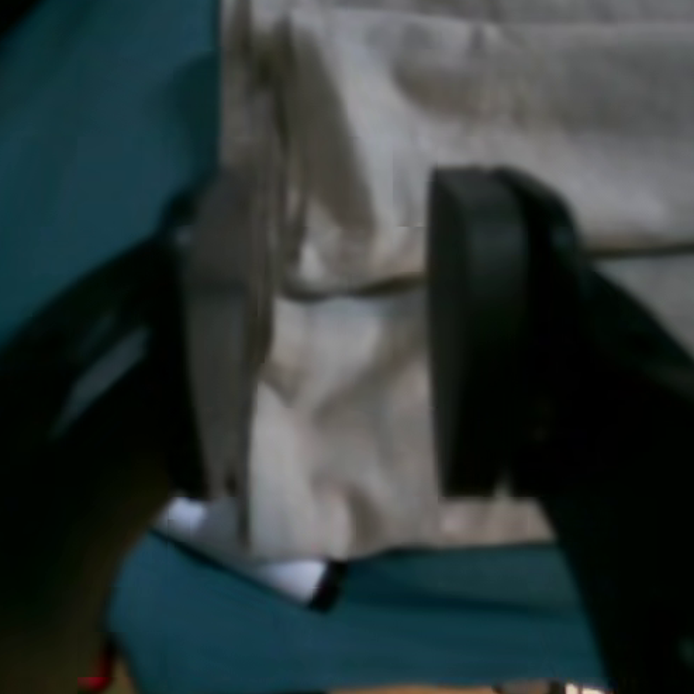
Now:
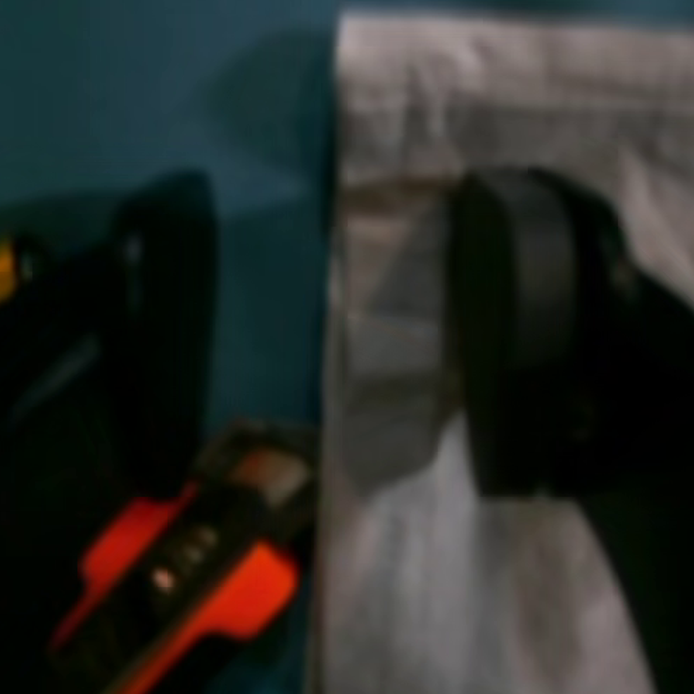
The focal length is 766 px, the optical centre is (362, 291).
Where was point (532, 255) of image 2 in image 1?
moved
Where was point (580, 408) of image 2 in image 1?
on the gripper
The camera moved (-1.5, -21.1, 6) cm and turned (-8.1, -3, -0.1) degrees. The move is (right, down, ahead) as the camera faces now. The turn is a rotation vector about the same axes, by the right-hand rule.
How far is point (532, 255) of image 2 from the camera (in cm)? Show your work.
In image 1: it moved, so can't triangulate
Depth ≈ 8.3 cm
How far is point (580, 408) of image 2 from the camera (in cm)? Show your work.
In image 1: it moves with the camera, so can't triangulate
Depth ≈ 8.4 cm
